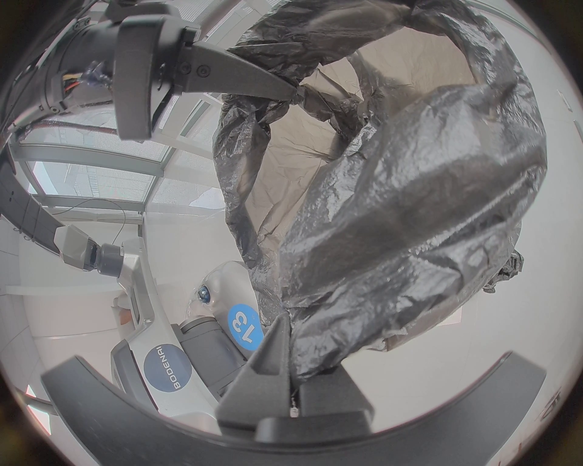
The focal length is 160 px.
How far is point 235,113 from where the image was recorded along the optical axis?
8.4 cm

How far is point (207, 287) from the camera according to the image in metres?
0.343

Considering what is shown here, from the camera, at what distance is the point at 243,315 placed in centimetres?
28.5

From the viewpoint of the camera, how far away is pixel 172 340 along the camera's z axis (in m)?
0.190

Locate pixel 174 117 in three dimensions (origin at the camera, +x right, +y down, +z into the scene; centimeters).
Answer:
(-24.8, -24.8, 23.7)

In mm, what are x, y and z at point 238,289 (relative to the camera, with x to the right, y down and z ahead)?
(-111, 115, 312)

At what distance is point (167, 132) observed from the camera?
25.4 centimetres

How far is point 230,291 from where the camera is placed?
0.317 m

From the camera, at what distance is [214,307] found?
0.332 metres

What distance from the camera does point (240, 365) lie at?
250 mm

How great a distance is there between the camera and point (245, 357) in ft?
0.906

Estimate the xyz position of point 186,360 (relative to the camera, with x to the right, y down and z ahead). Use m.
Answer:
(-0.163, 0.197, 0.175)
